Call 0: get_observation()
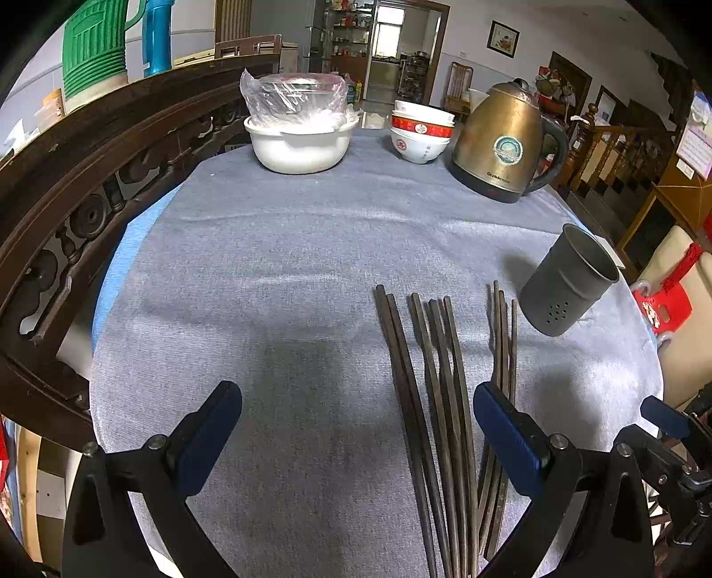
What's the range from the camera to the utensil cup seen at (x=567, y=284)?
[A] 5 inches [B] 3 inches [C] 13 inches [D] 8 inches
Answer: [D] 8 inches
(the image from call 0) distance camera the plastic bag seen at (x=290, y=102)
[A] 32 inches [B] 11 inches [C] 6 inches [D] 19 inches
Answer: [B] 11 inches
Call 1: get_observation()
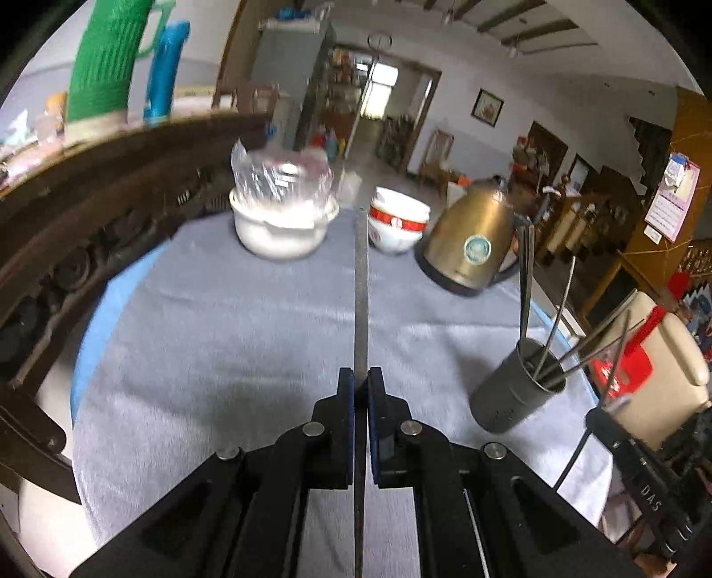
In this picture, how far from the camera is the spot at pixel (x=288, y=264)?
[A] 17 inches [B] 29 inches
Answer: [A] 17 inches
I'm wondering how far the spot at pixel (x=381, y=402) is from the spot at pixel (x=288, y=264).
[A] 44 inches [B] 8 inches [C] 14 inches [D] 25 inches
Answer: [C] 14 inches
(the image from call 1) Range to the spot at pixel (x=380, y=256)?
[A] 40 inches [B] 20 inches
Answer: [B] 20 inches
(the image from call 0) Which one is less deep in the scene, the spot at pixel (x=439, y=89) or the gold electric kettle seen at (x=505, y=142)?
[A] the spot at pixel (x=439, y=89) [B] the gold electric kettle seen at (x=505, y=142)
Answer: [B] the gold electric kettle seen at (x=505, y=142)
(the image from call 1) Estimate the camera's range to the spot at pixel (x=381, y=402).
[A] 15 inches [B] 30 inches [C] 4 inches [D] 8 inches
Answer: [C] 4 inches
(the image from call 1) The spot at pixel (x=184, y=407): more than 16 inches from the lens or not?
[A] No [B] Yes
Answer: [A] No
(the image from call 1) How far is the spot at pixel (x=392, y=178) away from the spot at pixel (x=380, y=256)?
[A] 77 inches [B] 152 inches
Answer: [B] 152 inches
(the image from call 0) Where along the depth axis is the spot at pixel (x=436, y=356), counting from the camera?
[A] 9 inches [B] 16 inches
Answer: [A] 9 inches
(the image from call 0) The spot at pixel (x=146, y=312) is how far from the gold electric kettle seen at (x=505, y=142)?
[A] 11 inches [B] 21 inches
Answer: [B] 21 inches
